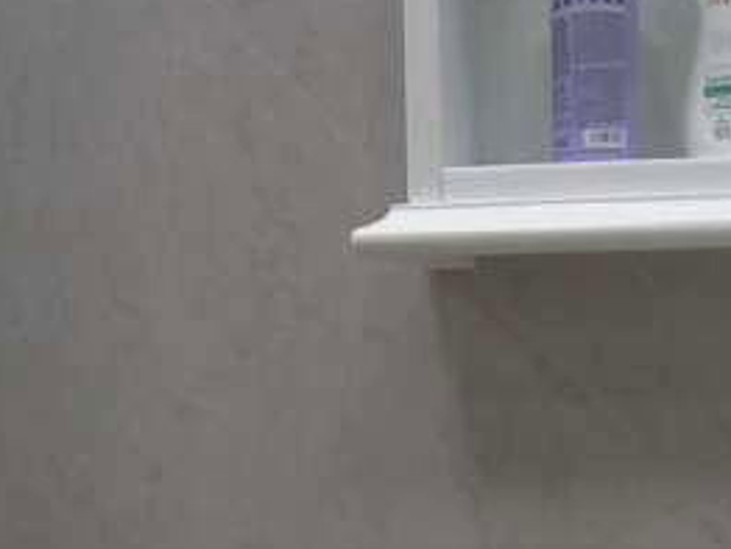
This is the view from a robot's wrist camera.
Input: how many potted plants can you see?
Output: none
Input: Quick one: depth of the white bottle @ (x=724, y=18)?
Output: 53 centimetres
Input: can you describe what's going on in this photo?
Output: it's a slightly blurry view of a plain grey wall with a white shelf unit mounted on it at the upper right. a purple container and part of a white one with some green on it are standing inside, and the unit casts a shadow on the wall below.
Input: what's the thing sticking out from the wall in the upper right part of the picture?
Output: a white shelf or cabinet
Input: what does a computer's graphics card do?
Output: it handles drawing the images, video and 3d graphics that show up on the screen.
